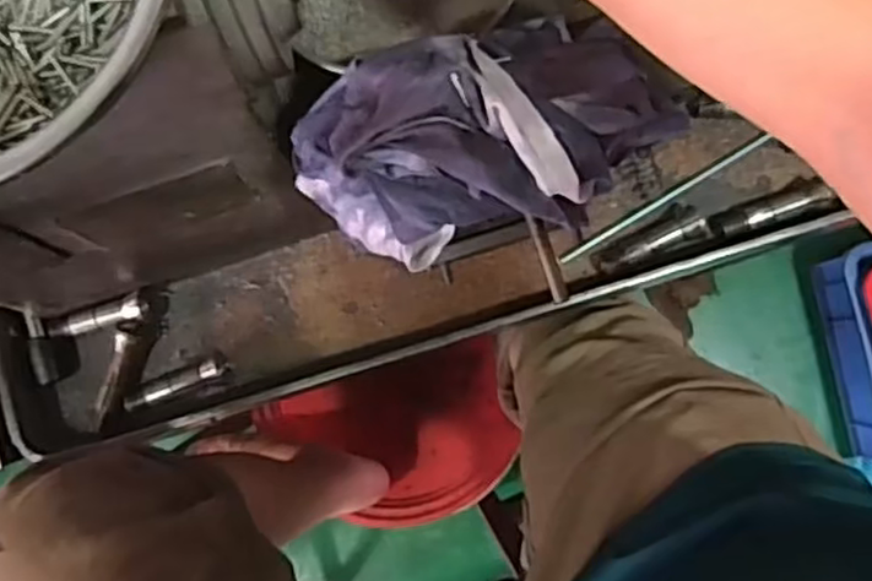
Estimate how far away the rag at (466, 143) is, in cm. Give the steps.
Edge pixels: (296, 186), (663, 86)
True span: about 17.6 cm
Span in pixels = sqrt((663 - 296)^2 + (186 - 86)^2) = 380 px
Focal length: about 820 px
Distance = focal length * true span / span in pixels = 820 * 17.6 / 380 = 38.0 cm
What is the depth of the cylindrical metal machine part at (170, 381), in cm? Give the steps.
Edge pixels: (123, 405), (227, 362)
True span: about 7.9 cm
Span in pixels = sqrt((227 - 123)^2 + (405 - 362)^2) = 113 px
Distance = focal length * true span / span in pixels = 820 * 7.9 / 113 = 57.3 cm
